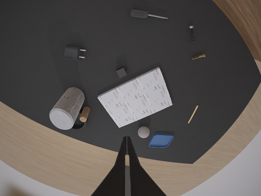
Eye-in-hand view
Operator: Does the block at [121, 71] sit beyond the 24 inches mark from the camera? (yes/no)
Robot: no
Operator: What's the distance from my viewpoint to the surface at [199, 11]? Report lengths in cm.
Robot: 25.4 centimeters
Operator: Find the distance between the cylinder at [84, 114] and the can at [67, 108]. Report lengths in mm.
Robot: 94 millimeters
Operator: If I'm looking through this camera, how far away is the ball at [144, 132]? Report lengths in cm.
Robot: 40.4 centimeters
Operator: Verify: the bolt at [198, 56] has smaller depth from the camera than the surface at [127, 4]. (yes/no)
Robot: no
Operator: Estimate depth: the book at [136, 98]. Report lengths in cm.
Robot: 36.6 centimeters
